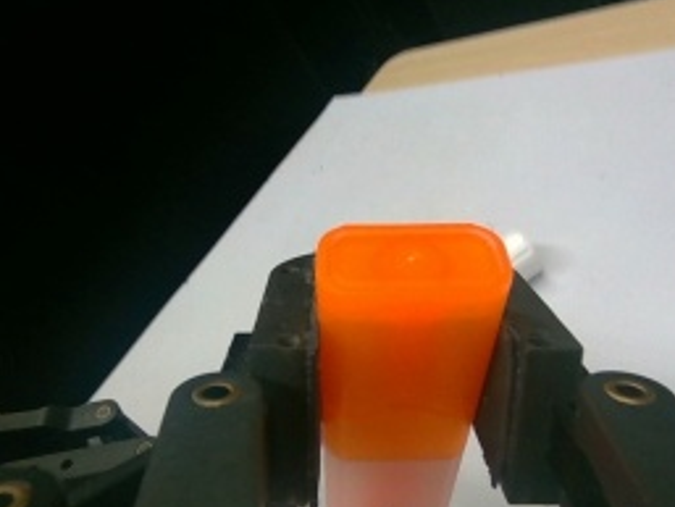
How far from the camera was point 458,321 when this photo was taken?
0.077 meters

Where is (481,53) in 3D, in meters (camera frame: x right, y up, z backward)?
(0.129, 0.178, -0.513)

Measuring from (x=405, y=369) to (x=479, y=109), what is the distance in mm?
377

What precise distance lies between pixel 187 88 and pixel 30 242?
47.2 centimetres

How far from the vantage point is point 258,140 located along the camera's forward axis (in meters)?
1.396

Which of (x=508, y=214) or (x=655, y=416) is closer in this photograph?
(x=655, y=416)

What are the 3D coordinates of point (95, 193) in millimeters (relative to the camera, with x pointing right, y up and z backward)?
(-471, 118, -1117)

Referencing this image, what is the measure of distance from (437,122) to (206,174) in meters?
0.928

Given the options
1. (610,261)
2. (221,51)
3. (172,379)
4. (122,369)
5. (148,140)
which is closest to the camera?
(610,261)

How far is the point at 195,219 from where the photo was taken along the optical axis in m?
1.269

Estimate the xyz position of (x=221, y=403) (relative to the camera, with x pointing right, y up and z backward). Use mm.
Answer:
(-14, -18, -68)

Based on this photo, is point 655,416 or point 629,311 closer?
point 655,416

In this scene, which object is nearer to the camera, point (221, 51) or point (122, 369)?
point (122, 369)

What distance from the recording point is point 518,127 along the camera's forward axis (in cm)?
38.1

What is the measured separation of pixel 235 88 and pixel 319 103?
0.258 m

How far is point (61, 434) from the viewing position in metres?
0.177

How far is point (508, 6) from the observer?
1401mm

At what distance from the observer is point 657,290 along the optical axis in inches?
9.68

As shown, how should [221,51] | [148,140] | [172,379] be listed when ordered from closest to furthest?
[172,379] → [148,140] → [221,51]

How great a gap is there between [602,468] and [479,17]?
1540 millimetres

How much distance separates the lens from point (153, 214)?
1.200 meters

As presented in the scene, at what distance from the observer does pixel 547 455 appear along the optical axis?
7.6 cm

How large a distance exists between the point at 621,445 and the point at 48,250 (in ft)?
3.747
